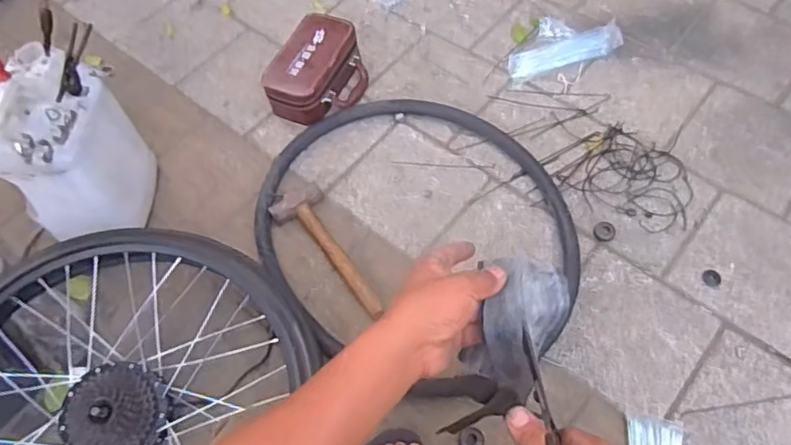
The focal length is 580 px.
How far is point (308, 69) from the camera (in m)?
1.230
